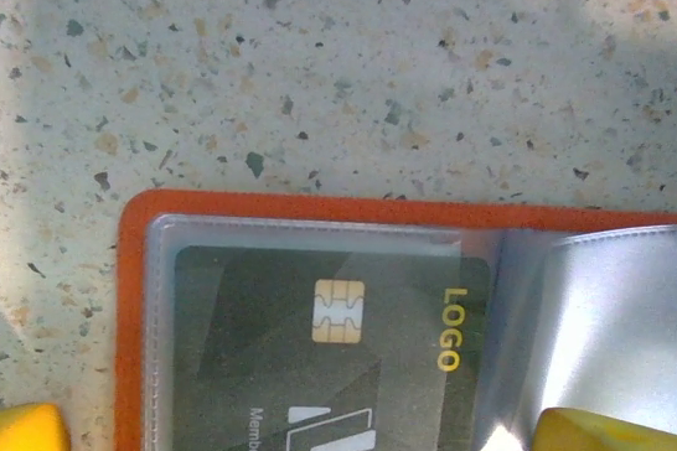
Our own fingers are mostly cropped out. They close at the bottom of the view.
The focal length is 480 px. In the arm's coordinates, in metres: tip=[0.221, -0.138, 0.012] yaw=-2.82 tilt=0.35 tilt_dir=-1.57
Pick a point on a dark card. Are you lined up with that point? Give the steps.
Dark card: pixel (300, 379)
Spot straight below the gripper: (295, 433)
Gap right in the image ≈ 0.000 m
Gap up in the image ≈ 0.013 m
Image right, in the arm's axes = (cos(yaw), sin(yaw)) = (cos(-2.82), sin(-2.82)) = (-0.949, -0.316)
Image up, in the arm's axes = (-sin(yaw), cos(yaw)) = (0.316, -0.949)
Move = gap right × image right + gap up × image up = 0.000 × (-0.949, -0.316) + 0.013 × (0.316, -0.949) = (0.004, -0.012) m
Target = tip + move = (0.221, -0.138) + (0.004, -0.012) = (0.225, -0.150) m
Distance to move = √(0.004² + (-0.012)²) = 0.013 m
Lined up (within 0.02 m)? 0.013 < 0.02, so yes
